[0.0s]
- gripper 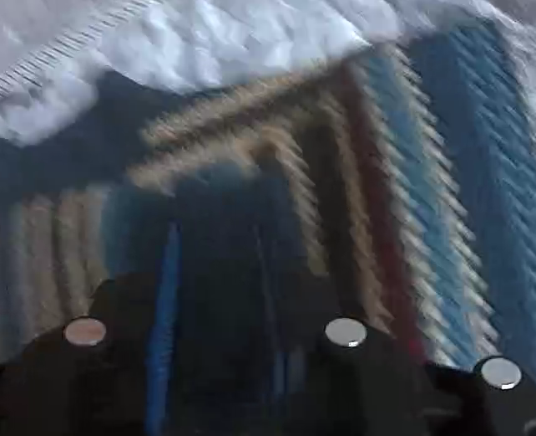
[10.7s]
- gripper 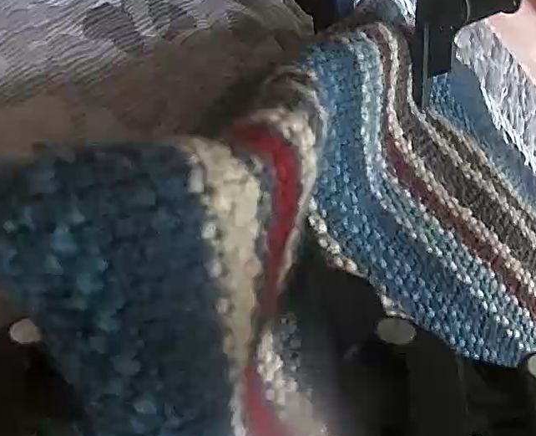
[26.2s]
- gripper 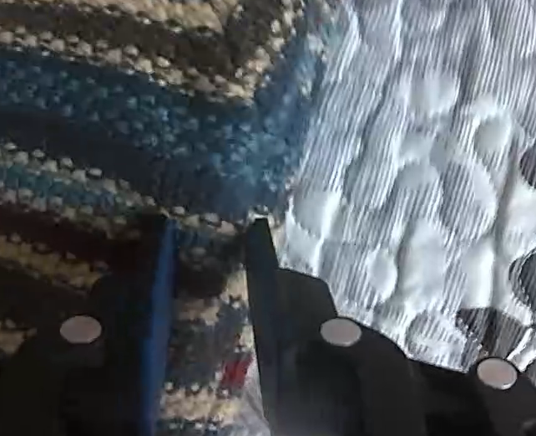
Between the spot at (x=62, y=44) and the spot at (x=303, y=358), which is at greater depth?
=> the spot at (x=62, y=44)
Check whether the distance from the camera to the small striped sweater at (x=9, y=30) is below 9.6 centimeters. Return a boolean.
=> false
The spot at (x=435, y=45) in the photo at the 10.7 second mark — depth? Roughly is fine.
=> 19 centimeters
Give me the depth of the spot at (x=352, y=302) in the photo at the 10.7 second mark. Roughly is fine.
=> 10 centimeters
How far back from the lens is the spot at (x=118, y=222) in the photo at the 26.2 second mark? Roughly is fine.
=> 13 centimeters
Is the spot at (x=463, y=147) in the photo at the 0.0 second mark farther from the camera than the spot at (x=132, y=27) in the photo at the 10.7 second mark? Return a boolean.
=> false
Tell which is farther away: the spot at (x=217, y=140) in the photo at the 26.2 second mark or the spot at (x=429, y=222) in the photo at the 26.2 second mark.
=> the spot at (x=429, y=222) in the photo at the 26.2 second mark
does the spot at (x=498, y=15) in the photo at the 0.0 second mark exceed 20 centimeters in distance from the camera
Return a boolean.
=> false
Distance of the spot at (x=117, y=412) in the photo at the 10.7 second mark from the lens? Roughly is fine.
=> 8 centimeters
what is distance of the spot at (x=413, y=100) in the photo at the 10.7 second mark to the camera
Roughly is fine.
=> 20 centimeters
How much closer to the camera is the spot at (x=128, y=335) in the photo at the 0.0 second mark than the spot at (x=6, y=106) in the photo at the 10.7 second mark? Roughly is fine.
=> 3 centimeters
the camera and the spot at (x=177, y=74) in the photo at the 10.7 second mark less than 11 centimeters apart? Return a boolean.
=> false
